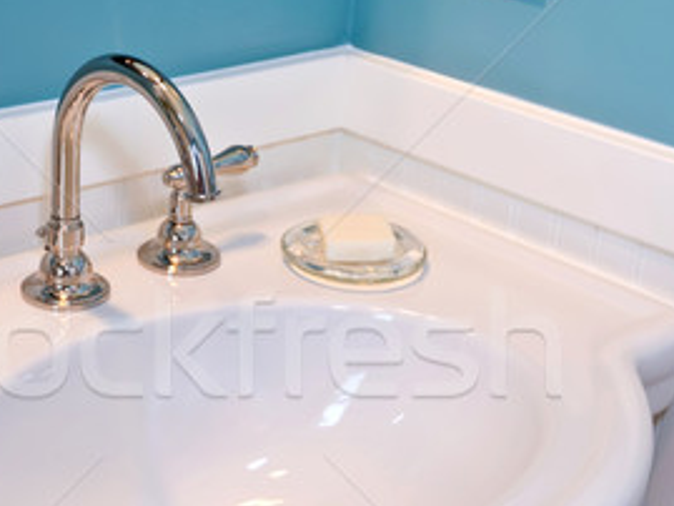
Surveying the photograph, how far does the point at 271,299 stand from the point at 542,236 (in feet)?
0.86

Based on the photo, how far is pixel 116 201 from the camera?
114 cm

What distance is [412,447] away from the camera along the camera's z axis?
1.02 metres

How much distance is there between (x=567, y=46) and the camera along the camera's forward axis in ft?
3.68

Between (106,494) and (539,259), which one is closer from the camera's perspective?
(106,494)

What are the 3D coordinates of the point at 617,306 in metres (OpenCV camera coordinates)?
(0.22, 0.04, 1.07)

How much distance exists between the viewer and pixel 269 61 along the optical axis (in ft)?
4.05

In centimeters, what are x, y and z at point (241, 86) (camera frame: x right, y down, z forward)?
(-9, -15, 120)

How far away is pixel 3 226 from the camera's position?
1063mm

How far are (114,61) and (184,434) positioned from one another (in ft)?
0.96

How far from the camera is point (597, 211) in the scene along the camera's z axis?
3.66ft

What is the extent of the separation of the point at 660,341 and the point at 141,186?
1.50ft

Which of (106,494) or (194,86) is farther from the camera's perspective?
(194,86)

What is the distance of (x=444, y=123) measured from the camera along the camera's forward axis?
122 cm

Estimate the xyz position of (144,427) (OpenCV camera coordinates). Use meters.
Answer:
(-0.15, 0.13, 0.99)

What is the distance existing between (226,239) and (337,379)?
0.18 m

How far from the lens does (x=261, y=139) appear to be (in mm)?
1239

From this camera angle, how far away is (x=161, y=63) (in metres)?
1.15

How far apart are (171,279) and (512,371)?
11.3 inches

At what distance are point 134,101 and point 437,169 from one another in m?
0.30
